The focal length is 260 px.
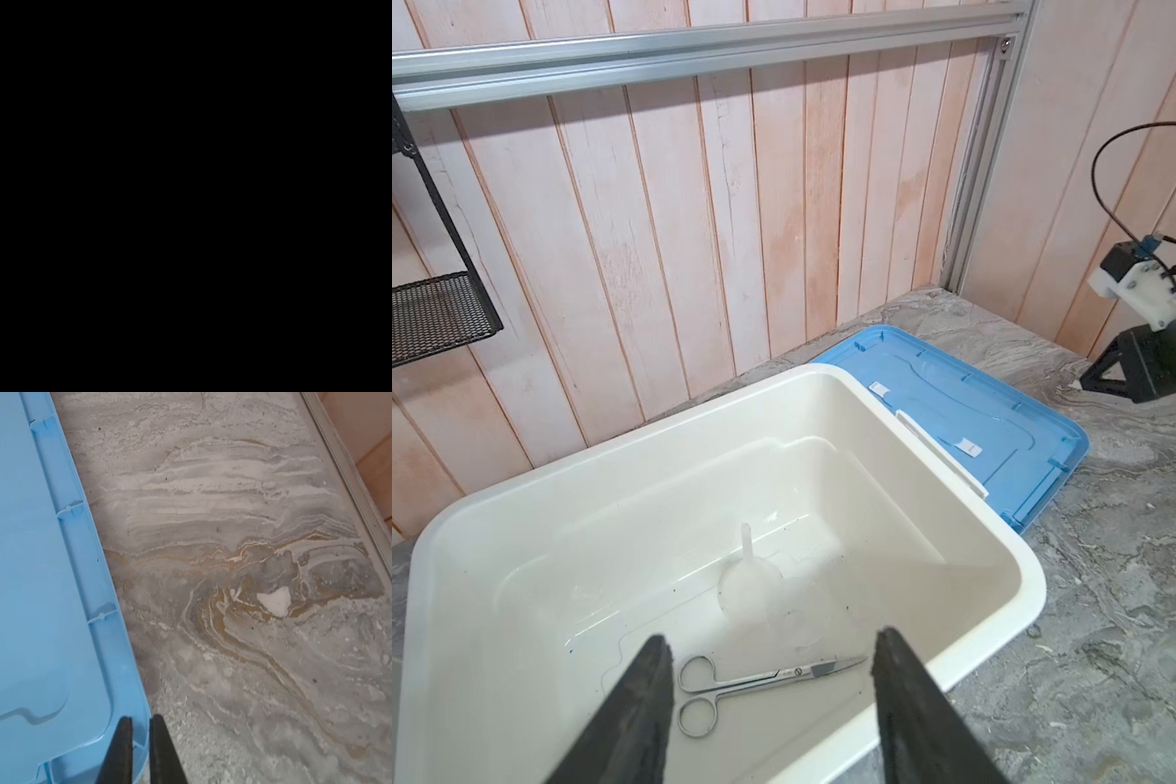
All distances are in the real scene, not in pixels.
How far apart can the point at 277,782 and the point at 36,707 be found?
15.0 cm

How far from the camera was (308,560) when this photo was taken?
195 mm

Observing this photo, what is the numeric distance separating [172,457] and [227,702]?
16.5cm

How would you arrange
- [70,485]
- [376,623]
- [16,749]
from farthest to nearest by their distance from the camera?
1. [376,623]
2. [70,485]
3. [16,749]

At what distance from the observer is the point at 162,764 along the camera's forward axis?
69 mm

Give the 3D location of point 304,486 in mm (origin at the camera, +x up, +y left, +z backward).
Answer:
(69, -74, -205)

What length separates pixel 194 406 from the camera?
0.673 ft

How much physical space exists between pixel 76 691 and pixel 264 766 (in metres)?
0.120

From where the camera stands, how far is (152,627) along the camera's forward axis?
16.9 centimetres

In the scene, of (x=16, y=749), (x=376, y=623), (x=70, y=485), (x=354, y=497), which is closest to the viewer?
(x=16, y=749)

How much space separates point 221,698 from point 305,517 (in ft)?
0.426

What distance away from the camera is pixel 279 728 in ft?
0.566

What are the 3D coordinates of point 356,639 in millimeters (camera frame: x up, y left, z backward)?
(-30, -98, -190)

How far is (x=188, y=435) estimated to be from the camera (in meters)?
0.200

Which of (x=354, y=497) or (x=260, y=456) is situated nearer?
(x=260, y=456)

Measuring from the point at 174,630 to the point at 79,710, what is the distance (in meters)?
0.075

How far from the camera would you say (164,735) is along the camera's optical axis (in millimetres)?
80

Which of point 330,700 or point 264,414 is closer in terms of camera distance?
point 330,700

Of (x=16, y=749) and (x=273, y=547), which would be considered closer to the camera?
(x=16, y=749)

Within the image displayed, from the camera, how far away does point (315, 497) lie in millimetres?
205

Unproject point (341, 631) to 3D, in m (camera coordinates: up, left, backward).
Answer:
(-0.026, -0.089, -0.190)

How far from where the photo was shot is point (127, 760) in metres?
0.071

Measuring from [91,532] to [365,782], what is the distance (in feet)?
0.714
